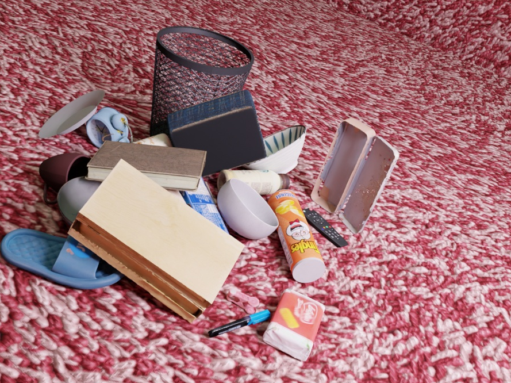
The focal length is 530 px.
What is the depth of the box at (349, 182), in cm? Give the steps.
Edges: (373, 130), (330, 212)
Real size ~ 19.8 cm
Apparent size = sqrt((373 - 330)**2 + (212 - 130)**2) = 93 px
Distance from the camera = focal length * real size / apparent size = 530 * 19.8 / 93 = 112.8 cm
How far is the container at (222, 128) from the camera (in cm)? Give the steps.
Edges: (172, 144), (257, 118)
Real size ~ 19.2 cm
Apparent size = sqrt((257 - 172)**2 + (144 - 118)**2) = 89 px
Distance from the camera = focal length * real size / apparent size = 530 * 19.2 / 89 = 114.3 cm
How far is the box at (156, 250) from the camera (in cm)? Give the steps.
Edges: (92, 196), (221, 287)
Real size ~ 25.4 cm
Apparent size = sqrt((221 - 92)**2 + (287 - 196)**2) = 158 px
Distance from the camera = focal length * real size / apparent size = 530 * 25.4 / 158 = 85.2 cm
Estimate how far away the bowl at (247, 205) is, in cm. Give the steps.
Edges: (222, 185), (268, 236)
Real size ~ 13.4 cm
Apparent size = sqrt((268 - 222)**2 + (236 - 185)**2) = 69 px
Distance from the camera = focal length * real size / apparent size = 530 * 13.4 / 69 = 102.9 cm
